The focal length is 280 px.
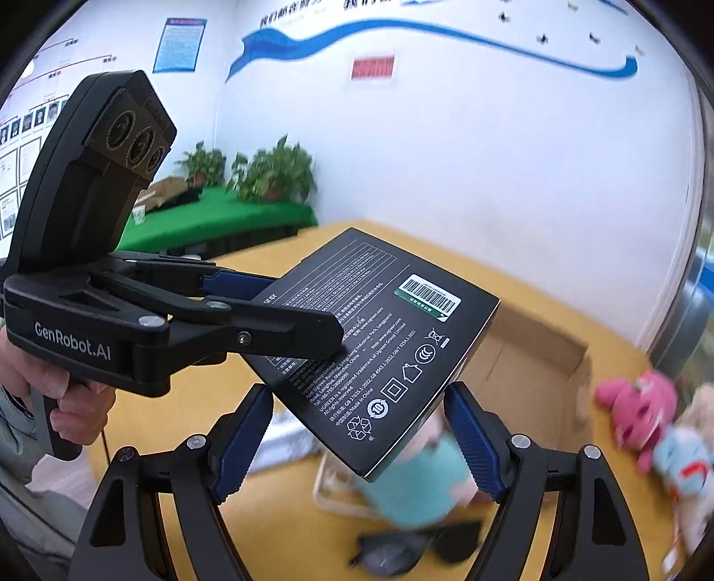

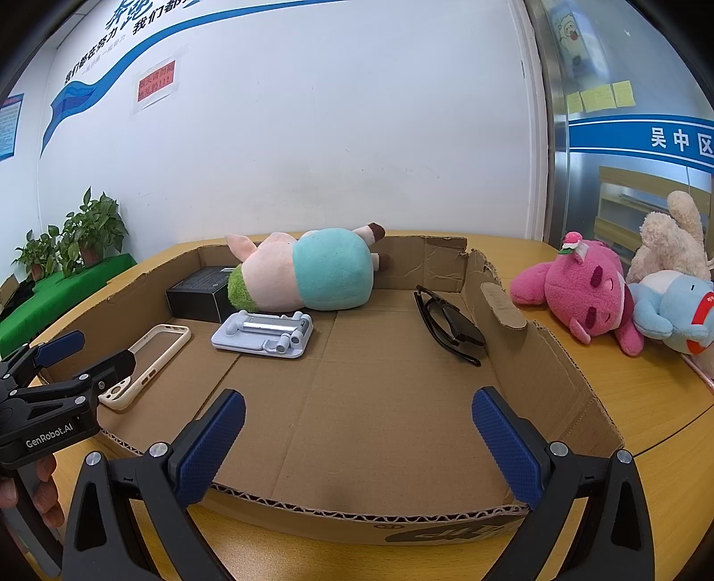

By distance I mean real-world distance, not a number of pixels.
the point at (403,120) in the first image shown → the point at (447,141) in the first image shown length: 21.2 cm
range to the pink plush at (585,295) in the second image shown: 24.1 cm
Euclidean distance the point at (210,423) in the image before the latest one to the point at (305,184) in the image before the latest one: 121.9 cm
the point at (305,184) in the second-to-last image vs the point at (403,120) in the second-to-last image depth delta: 33.1 cm
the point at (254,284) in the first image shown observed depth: 14.6 cm
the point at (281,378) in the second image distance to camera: 23.4 cm
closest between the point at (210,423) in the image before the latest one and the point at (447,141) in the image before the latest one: the point at (210,423) in the image before the latest one
